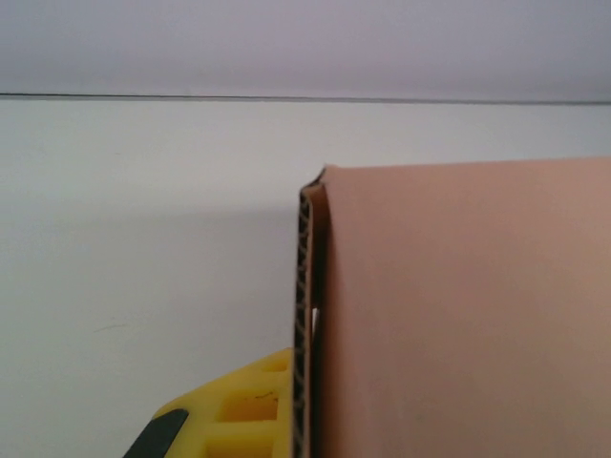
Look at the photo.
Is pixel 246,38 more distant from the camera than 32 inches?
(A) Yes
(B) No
B
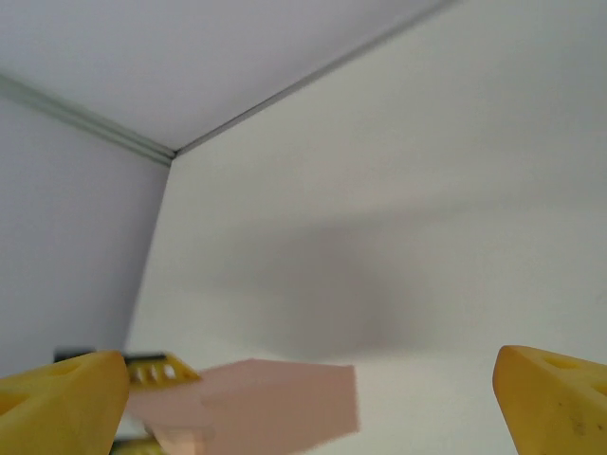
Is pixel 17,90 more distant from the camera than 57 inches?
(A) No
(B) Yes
A
